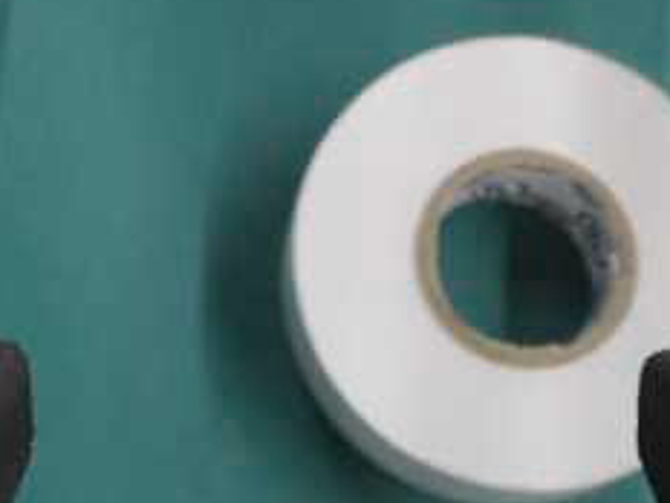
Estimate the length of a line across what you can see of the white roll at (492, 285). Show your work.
Actual size: about 7.7 cm
Edge pixels: (350, 441), (665, 98)
Size in the image = sqrt((665 - 350)^2 + (441 - 98)^2) = 466 px
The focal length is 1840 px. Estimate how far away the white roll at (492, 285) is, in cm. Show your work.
Distance from the camera = focal length * actual size / size in the image = 1840 * 7.7 / 466 = 30.4 cm
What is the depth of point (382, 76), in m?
0.32
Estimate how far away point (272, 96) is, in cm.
31.4
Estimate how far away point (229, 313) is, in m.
0.30
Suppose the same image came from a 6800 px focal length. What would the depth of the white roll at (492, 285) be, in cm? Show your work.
Distance from the camera = focal length * actual size / size in the image = 6800 * 7.7 / 466 = 112.4 cm
